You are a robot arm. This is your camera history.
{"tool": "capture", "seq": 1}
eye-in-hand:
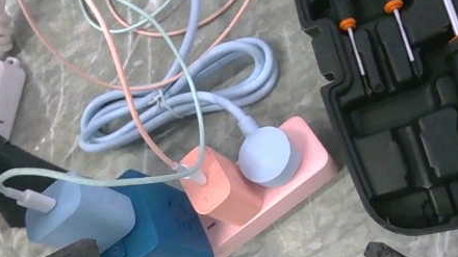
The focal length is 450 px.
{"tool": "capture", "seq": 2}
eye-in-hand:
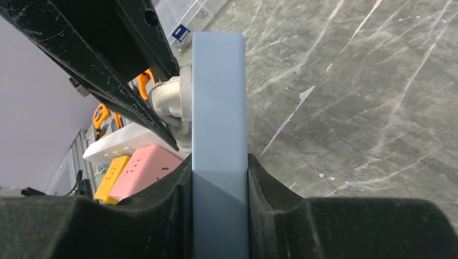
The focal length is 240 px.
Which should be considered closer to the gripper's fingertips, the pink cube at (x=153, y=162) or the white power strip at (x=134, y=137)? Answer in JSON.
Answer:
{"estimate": "pink cube"}
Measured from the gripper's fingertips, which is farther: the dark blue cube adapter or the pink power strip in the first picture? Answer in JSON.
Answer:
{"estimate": "pink power strip"}
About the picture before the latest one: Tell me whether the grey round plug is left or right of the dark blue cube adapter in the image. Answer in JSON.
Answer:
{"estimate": "right"}
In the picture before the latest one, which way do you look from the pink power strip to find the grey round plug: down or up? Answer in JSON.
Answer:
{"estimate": "up"}
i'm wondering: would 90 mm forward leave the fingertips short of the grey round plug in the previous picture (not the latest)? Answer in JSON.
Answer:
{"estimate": true}
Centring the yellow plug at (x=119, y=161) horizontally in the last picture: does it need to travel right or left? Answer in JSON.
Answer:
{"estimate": "right"}
